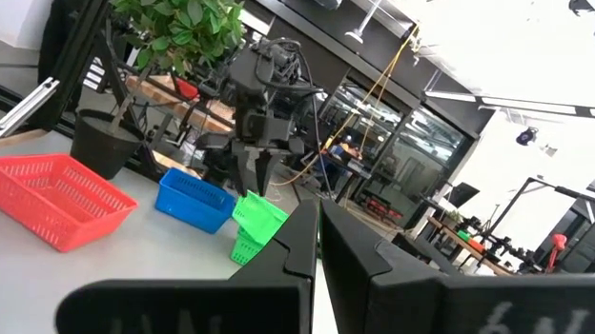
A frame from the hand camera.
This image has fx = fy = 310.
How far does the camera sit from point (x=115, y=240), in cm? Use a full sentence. From the lens, point (x=115, y=240) is about 48.6 cm away.
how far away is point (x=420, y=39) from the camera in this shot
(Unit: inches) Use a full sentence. The distance between the lens and point (x=420, y=39) is 157.1 in.
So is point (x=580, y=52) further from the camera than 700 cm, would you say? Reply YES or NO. NO.
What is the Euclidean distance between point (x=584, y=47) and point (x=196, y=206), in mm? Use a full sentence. The segment joining point (x=584, y=47) and point (x=196, y=206) has a length of 3680 mm.
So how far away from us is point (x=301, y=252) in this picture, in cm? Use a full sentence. Measured from the camera, point (x=301, y=252) is 6.7 cm away.
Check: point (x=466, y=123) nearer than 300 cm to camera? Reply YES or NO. NO.
